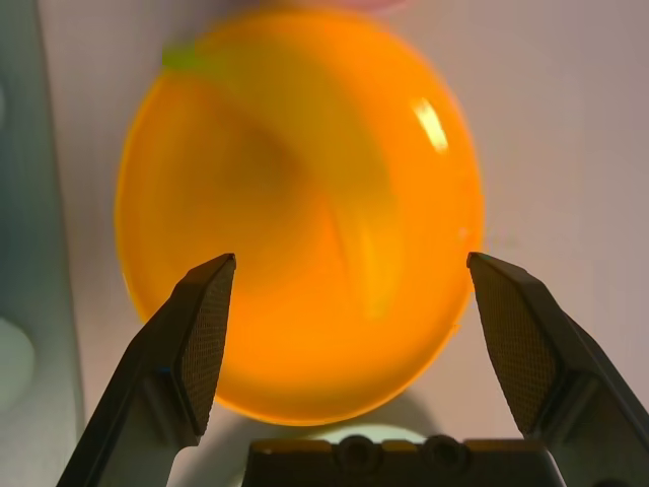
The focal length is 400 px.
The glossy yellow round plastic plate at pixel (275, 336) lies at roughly 20 centimetres from the camera.
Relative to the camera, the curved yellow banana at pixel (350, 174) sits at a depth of 22 centimetres.
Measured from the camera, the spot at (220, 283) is 11 centimetres away.
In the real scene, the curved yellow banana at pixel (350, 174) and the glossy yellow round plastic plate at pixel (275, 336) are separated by 10 centimetres, point to point.
